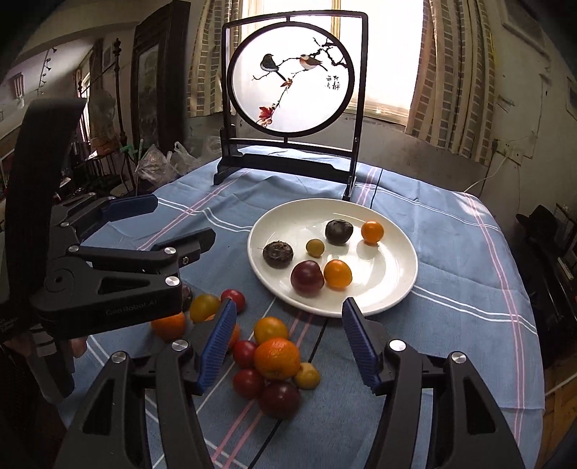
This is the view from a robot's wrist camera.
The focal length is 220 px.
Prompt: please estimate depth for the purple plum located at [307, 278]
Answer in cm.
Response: 25.9

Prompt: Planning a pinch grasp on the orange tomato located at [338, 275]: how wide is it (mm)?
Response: 36

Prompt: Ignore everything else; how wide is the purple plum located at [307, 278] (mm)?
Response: 39

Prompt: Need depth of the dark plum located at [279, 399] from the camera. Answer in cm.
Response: 15.5

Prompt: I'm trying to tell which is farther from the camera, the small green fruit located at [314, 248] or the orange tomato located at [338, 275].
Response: small green fruit

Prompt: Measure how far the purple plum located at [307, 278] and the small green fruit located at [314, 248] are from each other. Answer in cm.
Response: 7.6

